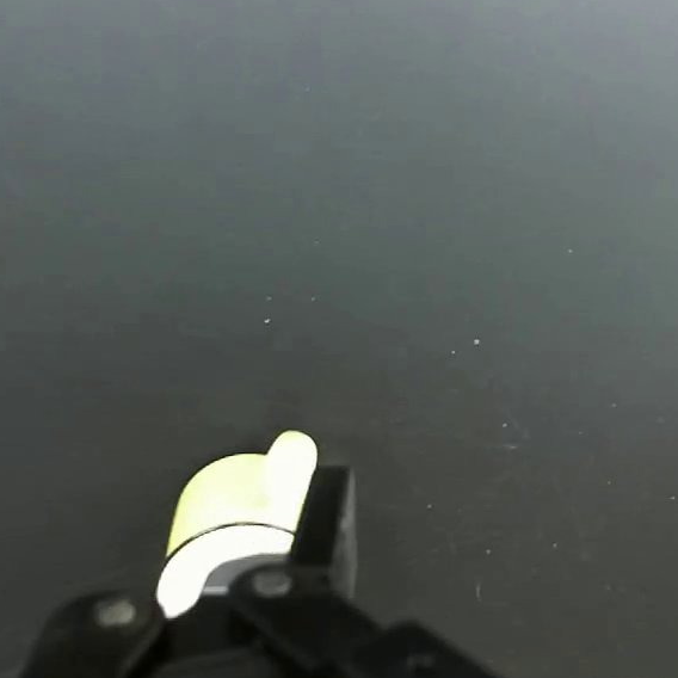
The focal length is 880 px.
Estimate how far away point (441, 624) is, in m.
0.605
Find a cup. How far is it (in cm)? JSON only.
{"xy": [223, 500], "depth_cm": 47.4}
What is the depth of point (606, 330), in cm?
52.5
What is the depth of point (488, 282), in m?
0.499
